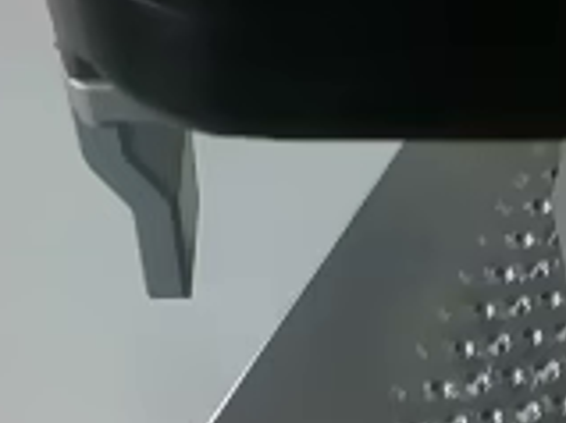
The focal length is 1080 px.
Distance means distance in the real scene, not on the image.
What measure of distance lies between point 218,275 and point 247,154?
0.065 metres

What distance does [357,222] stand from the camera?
424 millimetres

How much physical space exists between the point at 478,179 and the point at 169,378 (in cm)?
15.4

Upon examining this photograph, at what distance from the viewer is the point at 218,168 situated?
446 mm

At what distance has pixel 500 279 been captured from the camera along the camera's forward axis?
0.419m

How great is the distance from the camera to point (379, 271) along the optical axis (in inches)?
16.21

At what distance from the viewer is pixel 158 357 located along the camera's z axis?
1.269ft

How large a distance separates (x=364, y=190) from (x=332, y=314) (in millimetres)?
68

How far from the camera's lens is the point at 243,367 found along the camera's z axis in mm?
385

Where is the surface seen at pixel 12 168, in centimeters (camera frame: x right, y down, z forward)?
(-10.7, -1.7, 43.0)

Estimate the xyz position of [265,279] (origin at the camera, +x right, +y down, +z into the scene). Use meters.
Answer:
(-0.007, 0.026, 0.411)

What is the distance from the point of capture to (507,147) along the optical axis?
1.497ft

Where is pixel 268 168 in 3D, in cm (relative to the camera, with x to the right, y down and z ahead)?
(-0.6, -1.8, 44.8)

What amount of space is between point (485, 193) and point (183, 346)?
14.1 cm

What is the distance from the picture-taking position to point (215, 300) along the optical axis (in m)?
0.404

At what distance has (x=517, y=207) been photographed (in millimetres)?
439
